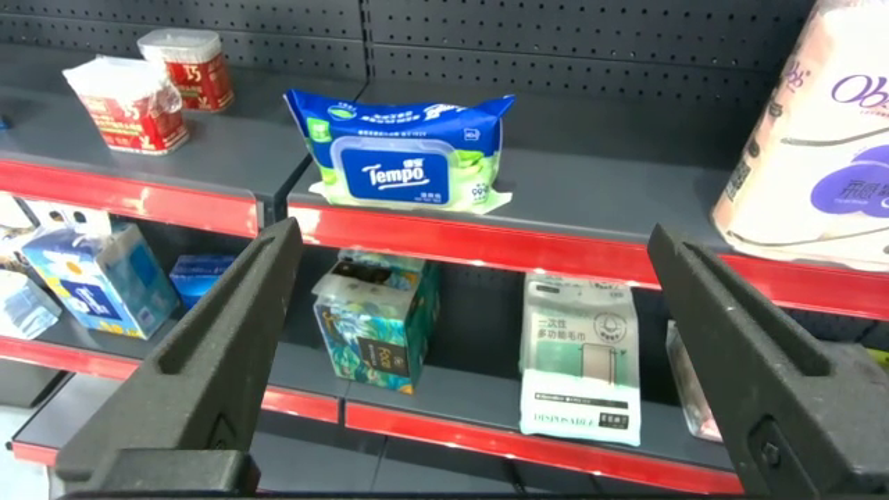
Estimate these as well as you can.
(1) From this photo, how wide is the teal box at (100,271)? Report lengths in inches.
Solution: 7.9 inches, roughly.
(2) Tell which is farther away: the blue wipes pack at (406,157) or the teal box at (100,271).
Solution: The teal box.
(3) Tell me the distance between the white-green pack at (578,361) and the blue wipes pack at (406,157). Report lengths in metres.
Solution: I'd say 0.451 metres.
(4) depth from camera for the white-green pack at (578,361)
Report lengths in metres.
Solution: Depth: 0.691 metres.
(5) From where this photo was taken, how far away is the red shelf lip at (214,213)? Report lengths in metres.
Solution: About 0.455 metres from the camera.
